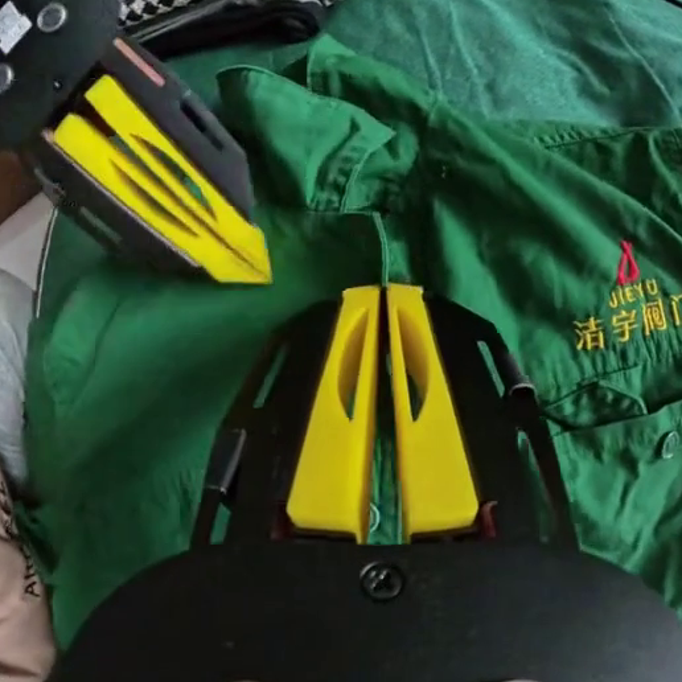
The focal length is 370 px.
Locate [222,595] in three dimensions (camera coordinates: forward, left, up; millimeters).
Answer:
(49, 19, -39)

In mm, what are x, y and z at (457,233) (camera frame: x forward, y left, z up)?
(239, -80, 74)

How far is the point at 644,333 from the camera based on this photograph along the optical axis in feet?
0.637

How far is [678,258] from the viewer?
7.48 inches

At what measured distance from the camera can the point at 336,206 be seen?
258mm

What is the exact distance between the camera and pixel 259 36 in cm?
37.4

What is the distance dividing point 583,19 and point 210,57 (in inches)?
18.44

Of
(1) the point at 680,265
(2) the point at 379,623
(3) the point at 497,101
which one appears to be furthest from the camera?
(3) the point at 497,101

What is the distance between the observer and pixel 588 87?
0.834 ft

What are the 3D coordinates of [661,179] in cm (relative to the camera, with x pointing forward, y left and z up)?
(20.0, -24.8, 12.3)

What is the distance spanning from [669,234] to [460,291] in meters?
0.167

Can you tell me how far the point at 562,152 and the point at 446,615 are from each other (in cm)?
31.7

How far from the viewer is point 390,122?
0.824 ft

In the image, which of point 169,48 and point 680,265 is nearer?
point 680,265

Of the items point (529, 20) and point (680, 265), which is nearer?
point (680, 265)

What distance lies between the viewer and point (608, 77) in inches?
9.60

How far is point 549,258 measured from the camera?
218mm

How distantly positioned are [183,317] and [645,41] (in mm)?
534

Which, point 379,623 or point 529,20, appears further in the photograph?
point 529,20

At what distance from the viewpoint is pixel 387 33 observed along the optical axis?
321mm

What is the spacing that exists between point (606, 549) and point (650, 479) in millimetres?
58

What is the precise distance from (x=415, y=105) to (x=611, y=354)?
0.749 feet

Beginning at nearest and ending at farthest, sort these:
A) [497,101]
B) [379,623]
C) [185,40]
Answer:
[379,623] → [497,101] → [185,40]
